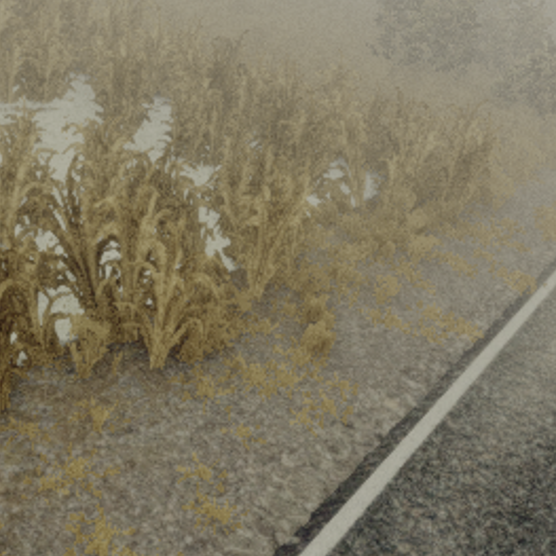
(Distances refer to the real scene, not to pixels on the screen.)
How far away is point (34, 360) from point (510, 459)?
5.08 meters

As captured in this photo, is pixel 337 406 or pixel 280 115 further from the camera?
pixel 280 115

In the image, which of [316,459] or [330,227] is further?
[330,227]

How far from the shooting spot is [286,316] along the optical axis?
29.1ft

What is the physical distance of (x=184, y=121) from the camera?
1284 cm

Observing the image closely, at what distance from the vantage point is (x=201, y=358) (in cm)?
725

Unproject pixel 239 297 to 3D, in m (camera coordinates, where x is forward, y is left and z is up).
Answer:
(8.03, 0.47, -0.24)

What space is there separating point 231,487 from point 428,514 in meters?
1.82

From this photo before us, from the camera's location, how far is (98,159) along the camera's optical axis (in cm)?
994

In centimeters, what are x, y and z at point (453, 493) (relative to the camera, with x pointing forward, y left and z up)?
(657, -167, -209)

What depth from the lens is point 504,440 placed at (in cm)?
751

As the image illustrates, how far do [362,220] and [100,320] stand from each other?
19.1ft

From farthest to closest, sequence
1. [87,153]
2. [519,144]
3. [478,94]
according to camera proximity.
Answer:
[478,94], [519,144], [87,153]

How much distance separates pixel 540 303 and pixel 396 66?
16226 millimetres

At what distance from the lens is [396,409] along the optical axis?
777 cm

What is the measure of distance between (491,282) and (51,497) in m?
8.35

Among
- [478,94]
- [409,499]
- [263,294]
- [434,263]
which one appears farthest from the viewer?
[478,94]

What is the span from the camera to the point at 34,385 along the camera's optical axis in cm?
653

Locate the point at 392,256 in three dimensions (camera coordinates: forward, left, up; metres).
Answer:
(11.21, -1.83, 0.32)

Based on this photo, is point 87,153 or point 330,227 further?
point 330,227

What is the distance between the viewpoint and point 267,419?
7028mm

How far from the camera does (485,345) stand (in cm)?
936

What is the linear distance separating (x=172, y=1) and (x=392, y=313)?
18.5 metres
